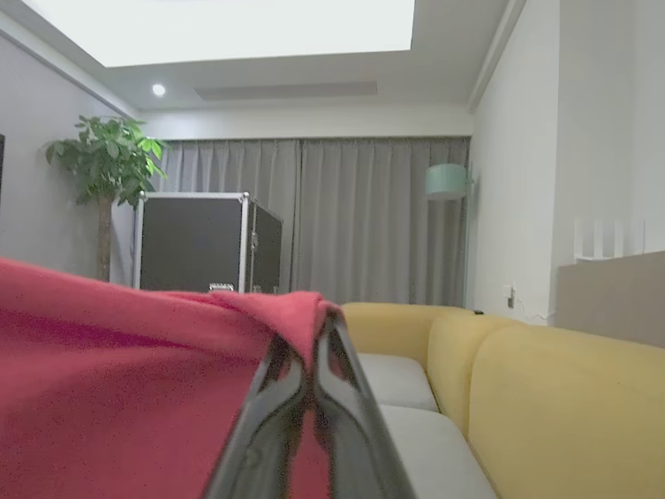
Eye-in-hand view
### Work out how far the yellow sofa at (623, 434) is from the camera's viewpoint.
Around 0.55 meters

### Work out how far point (438, 356) is from the camera's viewpoint.
Around 2.14 meters

### Work out how far point (416, 139) is from the camera's viewpoint.
Around 3.79 meters

### Work out how far point (526, 309) is from the camera's viewpoint.
Around 1.93 meters

